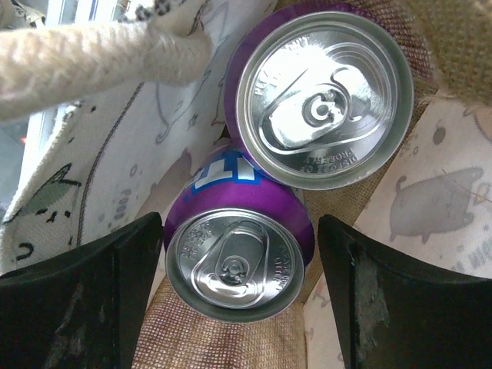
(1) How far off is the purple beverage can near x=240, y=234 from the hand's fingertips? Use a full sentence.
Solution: The purple beverage can near x=240, y=234 lies roughly 4.0 centimetres from the fingertips.
